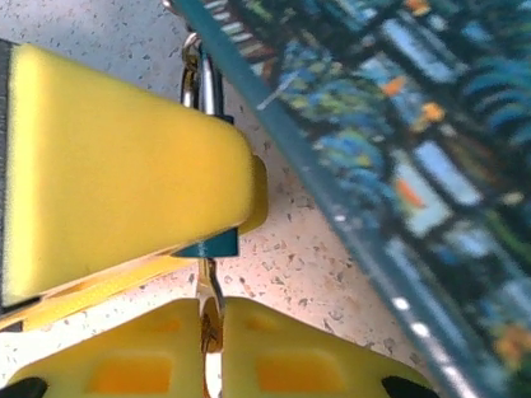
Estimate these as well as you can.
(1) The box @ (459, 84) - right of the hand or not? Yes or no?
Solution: Yes
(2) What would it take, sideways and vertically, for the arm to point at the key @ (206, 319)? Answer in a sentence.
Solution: Correction is 0.001 meters to the left and 0.010 meters up.
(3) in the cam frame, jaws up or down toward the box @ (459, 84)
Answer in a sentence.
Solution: It's up.
